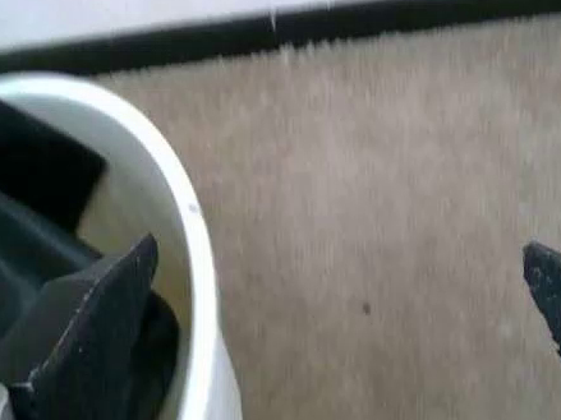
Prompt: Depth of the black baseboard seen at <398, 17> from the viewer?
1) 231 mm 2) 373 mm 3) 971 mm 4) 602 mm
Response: 4)

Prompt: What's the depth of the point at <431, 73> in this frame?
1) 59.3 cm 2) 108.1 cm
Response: 1)

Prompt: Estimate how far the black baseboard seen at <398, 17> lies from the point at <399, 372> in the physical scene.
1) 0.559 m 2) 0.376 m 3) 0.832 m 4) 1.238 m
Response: 2)

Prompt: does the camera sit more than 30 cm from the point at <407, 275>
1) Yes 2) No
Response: 1)

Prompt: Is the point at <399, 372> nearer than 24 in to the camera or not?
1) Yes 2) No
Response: 1)

